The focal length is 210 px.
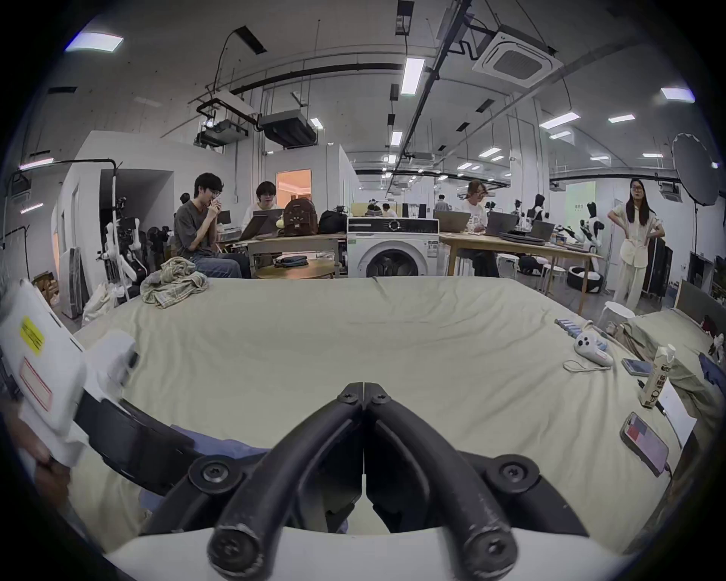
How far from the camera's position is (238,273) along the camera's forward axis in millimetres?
1386

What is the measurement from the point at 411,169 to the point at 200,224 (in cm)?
754.7

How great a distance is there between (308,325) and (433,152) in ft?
27.961

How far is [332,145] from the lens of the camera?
17.139 ft

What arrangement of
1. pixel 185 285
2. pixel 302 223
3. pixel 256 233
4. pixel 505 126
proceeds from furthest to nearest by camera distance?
pixel 505 126
pixel 256 233
pixel 302 223
pixel 185 285

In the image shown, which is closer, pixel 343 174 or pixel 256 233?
pixel 256 233

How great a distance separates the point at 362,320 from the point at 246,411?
35.6cm

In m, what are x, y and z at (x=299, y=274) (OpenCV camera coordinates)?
(-0.494, -0.126, 1.625)

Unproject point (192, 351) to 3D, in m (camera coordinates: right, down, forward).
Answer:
(-0.392, 0.141, 0.380)

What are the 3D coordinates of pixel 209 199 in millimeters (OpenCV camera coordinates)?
(-1195, -704, 1296)

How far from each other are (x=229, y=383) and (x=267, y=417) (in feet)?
0.377

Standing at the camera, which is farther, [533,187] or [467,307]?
[533,187]

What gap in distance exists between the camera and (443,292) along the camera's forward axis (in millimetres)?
747

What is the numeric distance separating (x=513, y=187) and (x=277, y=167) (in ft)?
22.721

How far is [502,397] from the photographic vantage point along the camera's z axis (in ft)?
0.903

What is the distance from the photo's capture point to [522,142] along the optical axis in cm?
399.2

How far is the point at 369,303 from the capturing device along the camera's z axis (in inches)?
26.50

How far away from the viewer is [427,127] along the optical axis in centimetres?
591.2

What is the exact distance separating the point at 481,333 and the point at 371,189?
7615 millimetres

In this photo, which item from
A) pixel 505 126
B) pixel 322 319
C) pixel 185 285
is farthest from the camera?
pixel 505 126

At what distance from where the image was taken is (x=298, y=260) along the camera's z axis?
1979 mm

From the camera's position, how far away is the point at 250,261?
5.525 feet

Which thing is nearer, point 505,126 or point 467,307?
point 467,307
